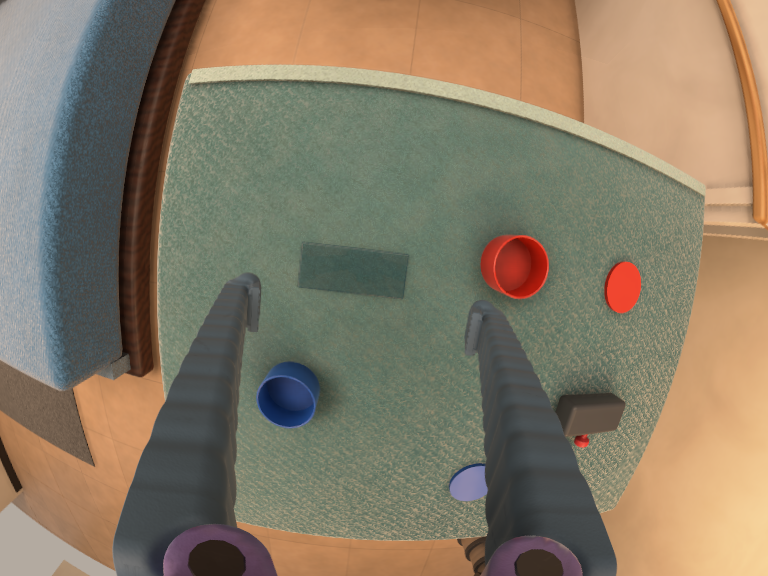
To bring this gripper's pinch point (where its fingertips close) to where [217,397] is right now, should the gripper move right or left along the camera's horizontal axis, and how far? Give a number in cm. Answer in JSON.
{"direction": "left", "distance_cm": 3.4}

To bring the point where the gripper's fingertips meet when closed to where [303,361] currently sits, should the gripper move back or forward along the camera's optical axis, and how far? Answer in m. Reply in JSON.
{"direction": "forward", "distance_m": 0.141}

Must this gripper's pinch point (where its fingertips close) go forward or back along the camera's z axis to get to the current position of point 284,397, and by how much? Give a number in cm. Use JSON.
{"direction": "forward", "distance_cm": 14.5}

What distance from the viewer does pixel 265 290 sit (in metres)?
0.424

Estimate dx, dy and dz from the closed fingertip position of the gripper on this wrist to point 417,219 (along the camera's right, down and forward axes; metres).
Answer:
(0.061, -0.110, 0.119)

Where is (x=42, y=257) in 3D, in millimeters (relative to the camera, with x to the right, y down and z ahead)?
(-989, -88, 589)

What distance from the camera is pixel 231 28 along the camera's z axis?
0.972 metres

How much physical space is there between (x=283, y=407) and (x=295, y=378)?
0.292ft

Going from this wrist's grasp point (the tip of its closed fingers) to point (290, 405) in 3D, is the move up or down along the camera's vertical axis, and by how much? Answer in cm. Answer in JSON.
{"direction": "down", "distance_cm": 15.0}

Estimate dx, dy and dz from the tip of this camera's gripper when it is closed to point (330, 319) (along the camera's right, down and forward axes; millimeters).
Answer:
(-53, 20, 134)

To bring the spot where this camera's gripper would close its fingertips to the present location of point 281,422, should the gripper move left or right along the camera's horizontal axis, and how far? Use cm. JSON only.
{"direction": "left", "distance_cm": 12.2}

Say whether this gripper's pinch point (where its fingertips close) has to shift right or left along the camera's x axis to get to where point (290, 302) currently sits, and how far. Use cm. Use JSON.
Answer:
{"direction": "left", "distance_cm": 10.7}

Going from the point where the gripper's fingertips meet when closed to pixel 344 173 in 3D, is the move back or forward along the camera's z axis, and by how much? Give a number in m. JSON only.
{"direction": "forward", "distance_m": 0.104}

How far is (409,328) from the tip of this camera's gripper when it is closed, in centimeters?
15.5

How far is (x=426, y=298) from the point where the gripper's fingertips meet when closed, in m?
0.156

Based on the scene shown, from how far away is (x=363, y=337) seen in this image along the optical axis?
44.2 cm

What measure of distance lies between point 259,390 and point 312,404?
8.6 cm

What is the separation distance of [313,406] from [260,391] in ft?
0.252

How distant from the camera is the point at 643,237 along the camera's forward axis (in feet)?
1.462

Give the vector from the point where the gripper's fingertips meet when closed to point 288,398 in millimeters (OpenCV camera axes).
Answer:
(-120, 138, 146)
